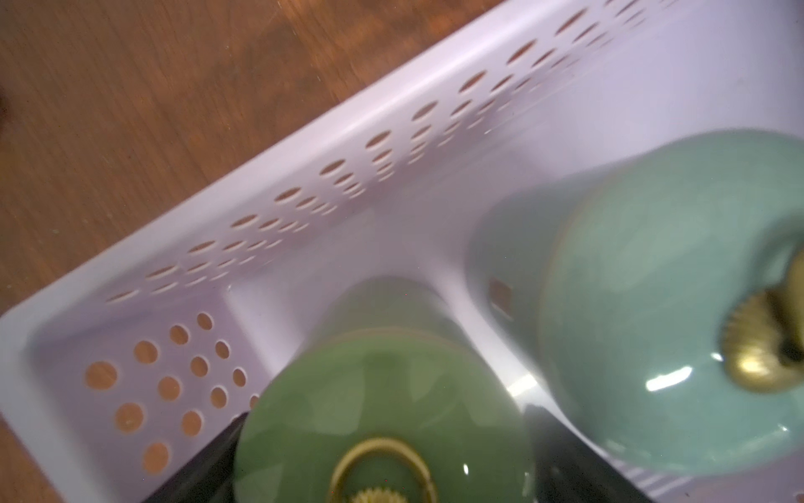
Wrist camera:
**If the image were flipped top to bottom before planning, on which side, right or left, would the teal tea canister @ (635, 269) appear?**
right

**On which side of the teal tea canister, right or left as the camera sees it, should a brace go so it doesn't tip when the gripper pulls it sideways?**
left

